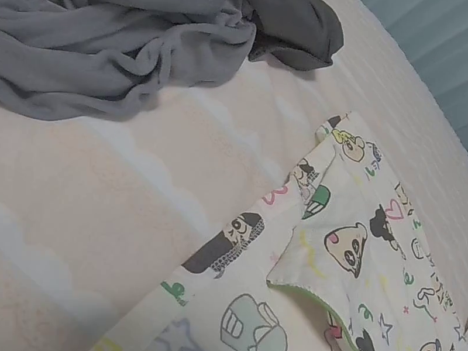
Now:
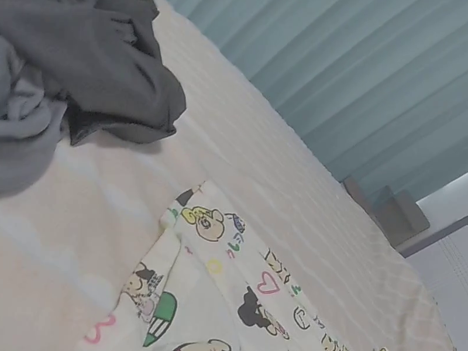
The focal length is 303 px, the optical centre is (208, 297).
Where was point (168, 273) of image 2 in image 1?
[324, 172]
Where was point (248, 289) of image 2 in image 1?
[379, 207]
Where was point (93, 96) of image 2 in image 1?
[276, 22]
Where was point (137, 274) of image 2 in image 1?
[300, 166]
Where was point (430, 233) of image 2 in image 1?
out of view
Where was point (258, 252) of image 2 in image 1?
[390, 182]
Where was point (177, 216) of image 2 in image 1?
[329, 134]
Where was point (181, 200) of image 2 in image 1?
[332, 122]
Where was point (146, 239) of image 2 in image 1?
[307, 143]
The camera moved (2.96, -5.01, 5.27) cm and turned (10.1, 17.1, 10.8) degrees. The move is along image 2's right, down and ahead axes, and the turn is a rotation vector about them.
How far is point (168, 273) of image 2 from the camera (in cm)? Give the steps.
Same point in image 1: (324, 172)
Lens distortion: too large to triangulate
Depth by eye ≈ 19.5 cm
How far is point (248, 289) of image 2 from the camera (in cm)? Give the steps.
Same point in image 1: (379, 207)
Lens distortion: too large to triangulate
Depth by eye ≈ 25.4 cm
